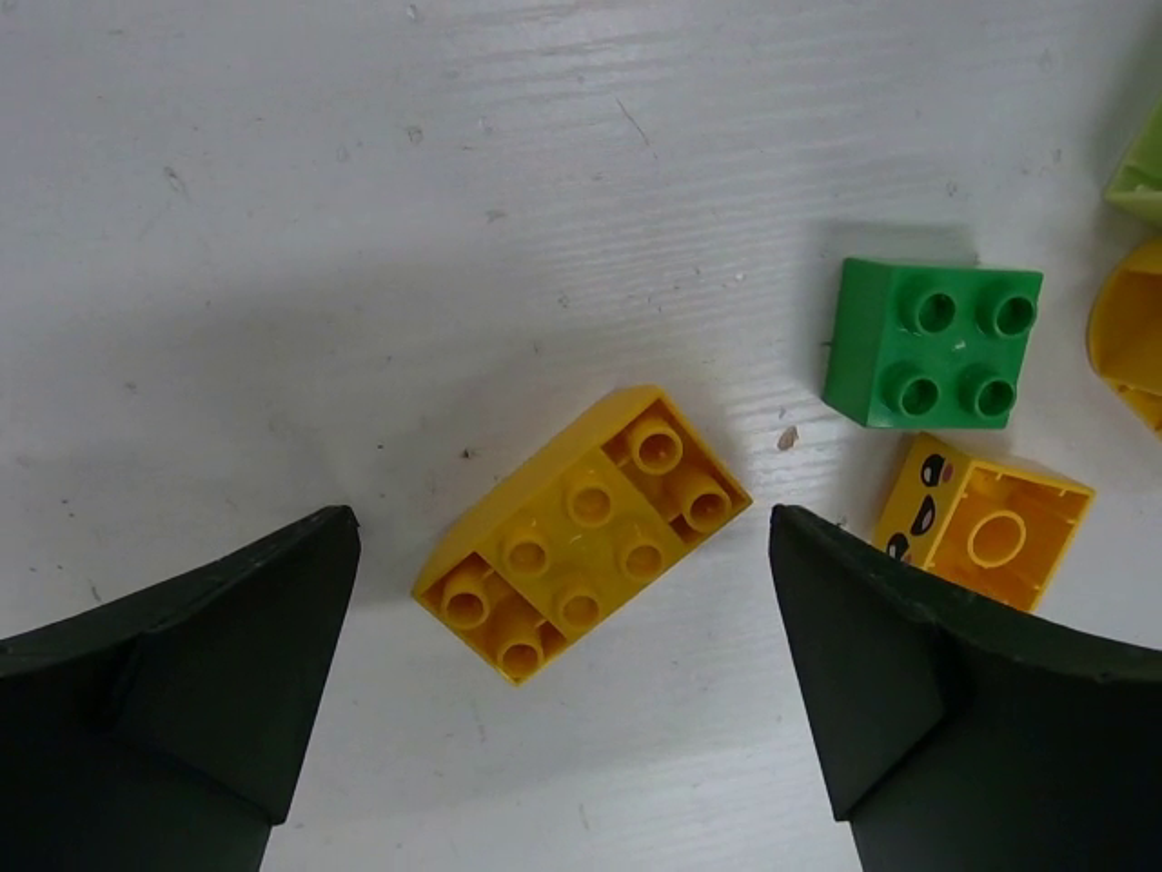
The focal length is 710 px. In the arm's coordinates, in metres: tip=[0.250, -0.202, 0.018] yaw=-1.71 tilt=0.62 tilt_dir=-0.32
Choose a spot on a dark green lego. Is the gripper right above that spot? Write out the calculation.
Dark green lego: at (930, 340)
Where the gripper would land: (558, 523)
Offset right in the image ≈ 0.070 m
Offset up in the image ≈ 0.039 m
Image right, in the arm's axes = (cos(yaw), sin(yaw)) = (cos(-1.71), sin(-1.71)) = (-0.139, -0.990)
Image up, in the arm's axes = (-sin(yaw), cos(yaw)) = (0.990, -0.139)
Move = offset right · image right + offset up · image up = 0.070 · (-0.139, -0.990) + 0.039 · (0.990, -0.139) = (0.029, -0.075) m
Target = tip + move = (0.250, -0.202) + (0.029, -0.075) = (0.279, -0.277) m
Length of the move = √(0.029² + (-0.075)²) = 0.080 m
Lined up (within 0.02 m)? 0.080 ≥ 0.02, so no
